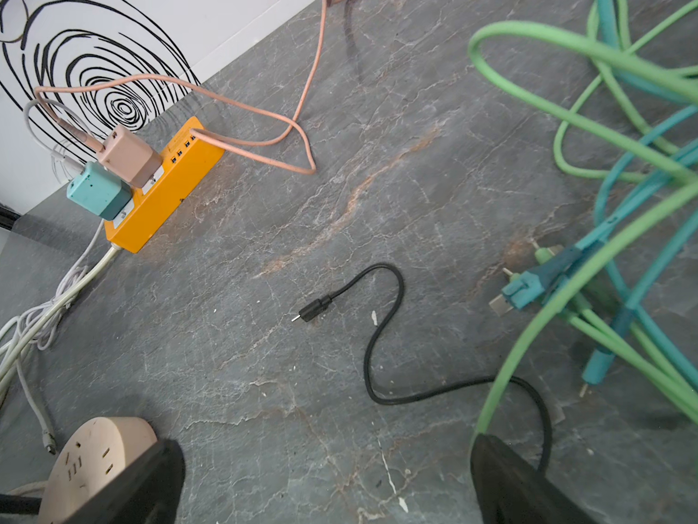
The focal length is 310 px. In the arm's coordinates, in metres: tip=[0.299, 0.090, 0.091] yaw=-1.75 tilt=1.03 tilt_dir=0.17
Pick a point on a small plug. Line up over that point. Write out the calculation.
Small plug: pixel (312, 310)
Spot straight below the gripper: (401, 447)
Gap right in the picture ~ -0.048 m
Gap up in the picture ~ 0.076 m
Picture right, in the arm's axes = (cos(yaw), sin(yaw)) = (cos(-1.75), sin(-1.75)) = (-0.178, -0.984)
Picture up, in the arm's axes = (-sin(yaw), cos(yaw)) = (0.984, -0.178)
Move = gap right * picture right + gap up * picture up = -0.048 * (-0.178, -0.984) + 0.076 * (0.984, -0.178) = (0.083, 0.034) m
New position = tip + move = (0.299, 0.090) + (0.083, 0.034) = (0.382, 0.124) m
Length of the move = sqrt(0.083**2 + 0.034**2) = 0.090 m
Lined up to begin with (within 0.02 m)? 0.090 >= 0.02, so no
